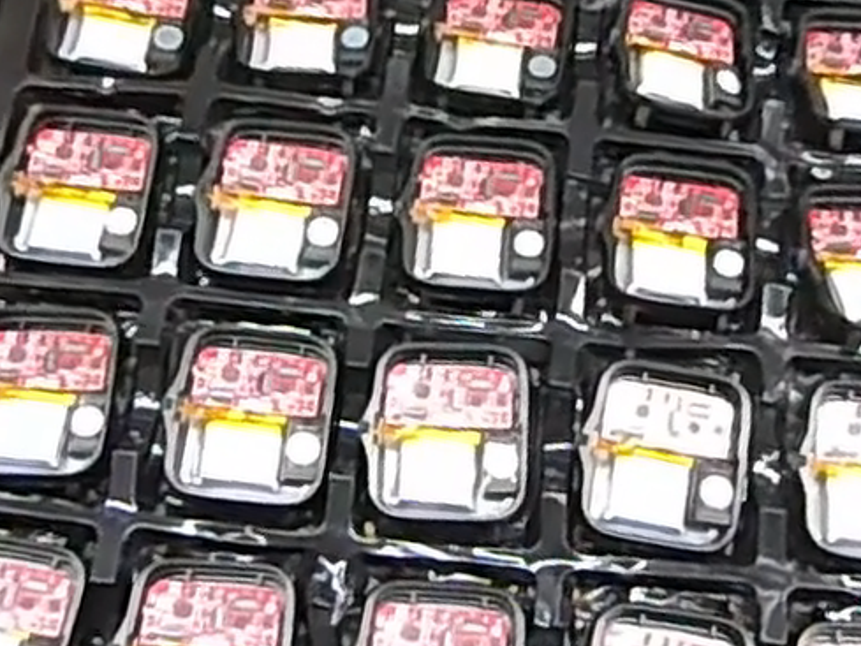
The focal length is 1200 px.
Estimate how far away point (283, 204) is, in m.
0.30
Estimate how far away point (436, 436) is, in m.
0.28
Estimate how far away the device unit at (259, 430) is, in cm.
28.2
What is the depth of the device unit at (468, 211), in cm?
30.0
